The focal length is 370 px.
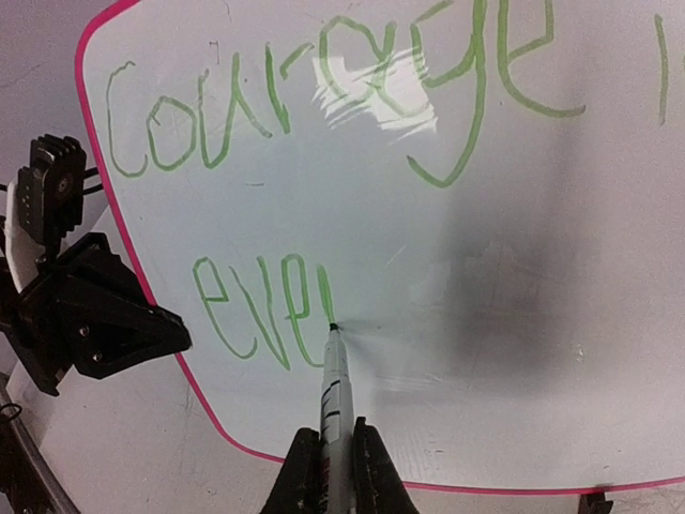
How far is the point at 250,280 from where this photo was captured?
153mm

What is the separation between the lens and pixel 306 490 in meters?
0.063

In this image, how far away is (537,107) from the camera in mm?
86

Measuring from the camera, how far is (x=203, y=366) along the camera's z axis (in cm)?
20.0

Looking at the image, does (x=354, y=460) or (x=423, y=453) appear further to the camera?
(x=423, y=453)

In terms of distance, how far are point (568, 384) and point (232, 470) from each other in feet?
0.834

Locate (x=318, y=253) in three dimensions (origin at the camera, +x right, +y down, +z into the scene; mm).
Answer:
(-6, -2, 135)

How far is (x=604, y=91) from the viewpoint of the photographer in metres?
0.077

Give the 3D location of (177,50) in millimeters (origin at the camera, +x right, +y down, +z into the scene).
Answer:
(-56, -75, 109)

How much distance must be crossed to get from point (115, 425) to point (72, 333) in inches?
8.21

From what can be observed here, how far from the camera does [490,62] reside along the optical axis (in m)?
0.085

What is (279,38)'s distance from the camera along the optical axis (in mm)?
99

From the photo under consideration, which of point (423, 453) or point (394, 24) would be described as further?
point (423, 453)

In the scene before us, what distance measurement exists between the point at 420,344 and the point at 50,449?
47.2 centimetres

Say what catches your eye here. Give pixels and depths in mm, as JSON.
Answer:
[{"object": "green marker", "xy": [334, 375], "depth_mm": 117}]

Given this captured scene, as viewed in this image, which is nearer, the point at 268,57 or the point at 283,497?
the point at 283,497

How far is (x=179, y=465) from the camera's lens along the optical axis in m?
0.274
